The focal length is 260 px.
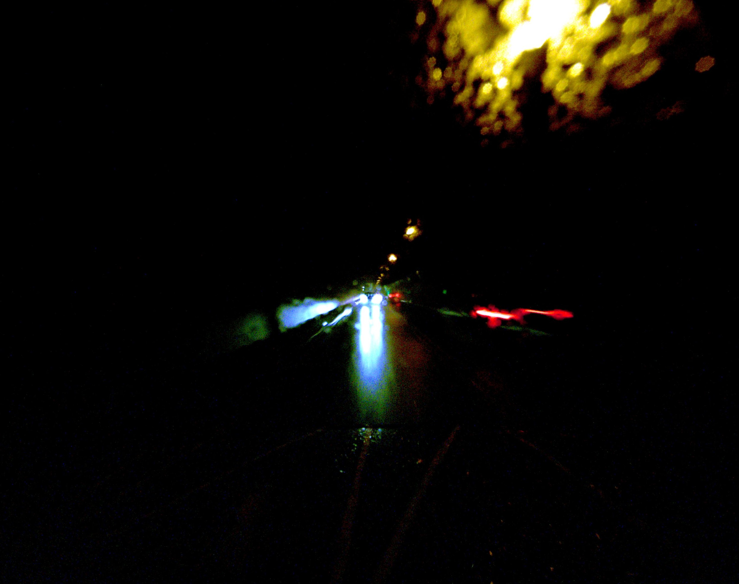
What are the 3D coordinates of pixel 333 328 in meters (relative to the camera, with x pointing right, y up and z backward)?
(-1.82, -1.62, -12.60)

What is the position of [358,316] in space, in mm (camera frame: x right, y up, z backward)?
(-878, -1509, -17965)

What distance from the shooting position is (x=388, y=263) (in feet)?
99.8

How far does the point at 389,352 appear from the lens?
730cm

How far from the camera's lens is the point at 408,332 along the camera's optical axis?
1067cm

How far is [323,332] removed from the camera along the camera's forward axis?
10.9 m

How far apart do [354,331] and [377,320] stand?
476 centimetres

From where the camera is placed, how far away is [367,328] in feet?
40.6

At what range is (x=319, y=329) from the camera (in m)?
11.2

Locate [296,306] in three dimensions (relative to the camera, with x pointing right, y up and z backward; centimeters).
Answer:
(-347, -54, -1207)

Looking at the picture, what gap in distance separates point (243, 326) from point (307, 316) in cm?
649

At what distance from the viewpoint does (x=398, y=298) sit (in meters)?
37.0

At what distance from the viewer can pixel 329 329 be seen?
12452 millimetres

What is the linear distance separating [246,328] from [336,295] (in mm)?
18247

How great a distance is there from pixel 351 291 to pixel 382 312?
23906mm

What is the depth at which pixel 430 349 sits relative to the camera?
290 inches
